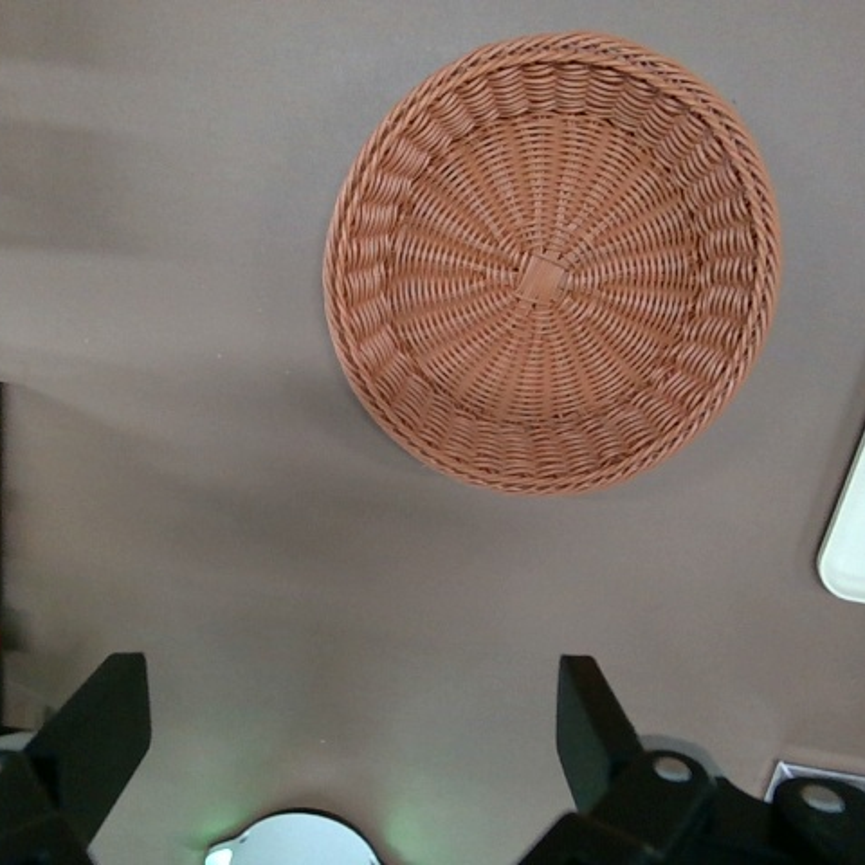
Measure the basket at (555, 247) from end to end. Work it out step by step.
Physical size ≈ 29.0 cm
Opposite edges: (552, 35), (552, 492)
Size in the image = 492 - 35 = 457 px
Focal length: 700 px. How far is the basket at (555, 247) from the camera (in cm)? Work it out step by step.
Depth = focal length · physical size / size in the image = 700 · 29.0 / 457 = 44.4 cm
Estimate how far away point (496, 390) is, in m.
0.52
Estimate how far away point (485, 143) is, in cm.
47.2
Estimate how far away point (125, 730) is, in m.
0.14
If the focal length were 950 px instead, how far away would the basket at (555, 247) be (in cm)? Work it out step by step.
Depth = focal length · physical size / size in the image = 950 · 29.0 / 457 = 60.3 cm
